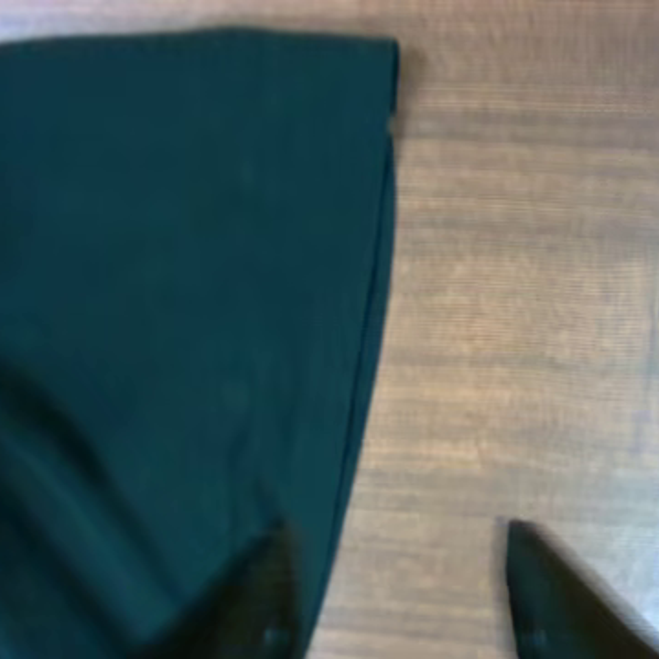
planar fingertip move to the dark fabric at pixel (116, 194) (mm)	left: 136 / up: 15
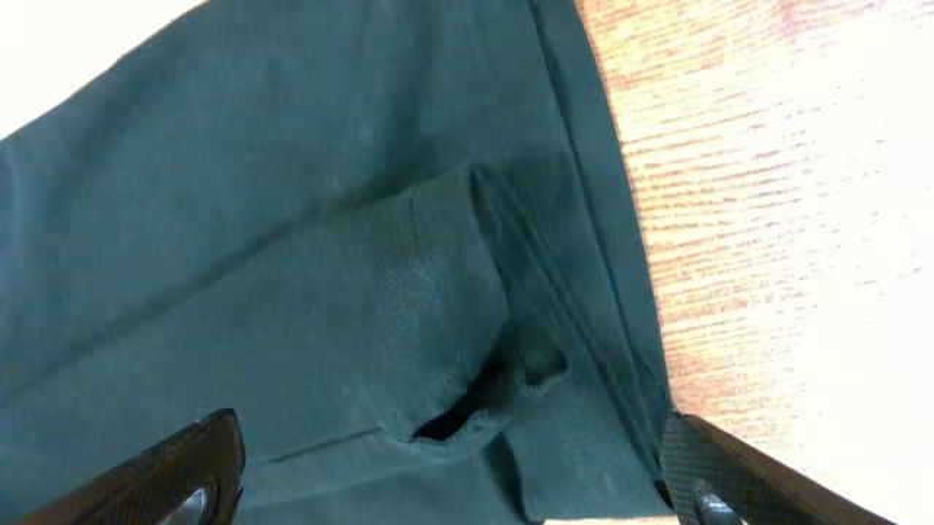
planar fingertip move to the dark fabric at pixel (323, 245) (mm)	left: 50 / up: 6
